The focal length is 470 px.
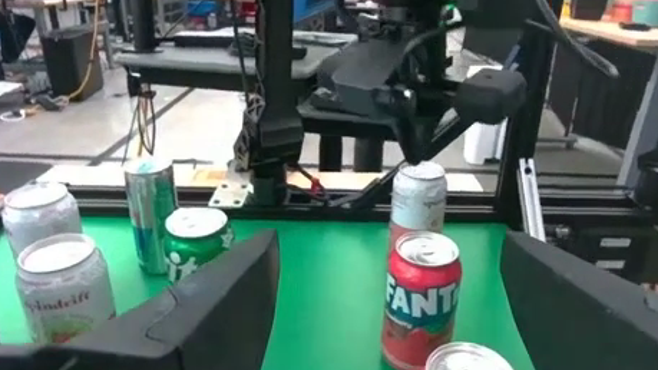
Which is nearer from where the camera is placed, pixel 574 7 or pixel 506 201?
pixel 506 201

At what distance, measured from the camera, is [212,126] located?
3.465 m

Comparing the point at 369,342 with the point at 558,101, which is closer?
the point at 369,342

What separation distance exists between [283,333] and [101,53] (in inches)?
190.15

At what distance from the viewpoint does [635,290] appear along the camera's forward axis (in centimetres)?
7.3

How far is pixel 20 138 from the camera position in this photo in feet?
10.433

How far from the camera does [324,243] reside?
0.637 meters

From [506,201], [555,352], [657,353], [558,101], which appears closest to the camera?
[657,353]

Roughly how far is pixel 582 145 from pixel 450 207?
3197 mm

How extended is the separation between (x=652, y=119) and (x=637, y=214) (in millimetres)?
1716

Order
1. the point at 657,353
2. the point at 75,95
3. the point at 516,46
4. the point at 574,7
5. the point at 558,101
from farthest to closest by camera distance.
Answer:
the point at 75,95
the point at 558,101
the point at 574,7
the point at 516,46
the point at 657,353

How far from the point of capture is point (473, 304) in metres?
0.524

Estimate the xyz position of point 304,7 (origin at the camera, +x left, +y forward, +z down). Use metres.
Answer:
(0.053, 1.006, -0.388)

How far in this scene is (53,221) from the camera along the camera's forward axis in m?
0.476

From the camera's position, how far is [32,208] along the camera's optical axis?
18.33 inches

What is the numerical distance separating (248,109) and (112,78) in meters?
4.516

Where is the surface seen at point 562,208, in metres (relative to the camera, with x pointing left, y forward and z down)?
(-0.366, 0.711, 0.037)

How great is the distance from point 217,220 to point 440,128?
34.4 cm

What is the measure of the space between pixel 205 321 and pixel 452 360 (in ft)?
0.852

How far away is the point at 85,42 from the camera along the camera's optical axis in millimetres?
4049

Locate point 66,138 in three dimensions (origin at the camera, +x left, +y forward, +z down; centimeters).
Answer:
(178.2, 321.1, -31.9)

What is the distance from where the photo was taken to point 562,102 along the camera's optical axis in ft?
11.349

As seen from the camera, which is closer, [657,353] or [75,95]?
[657,353]
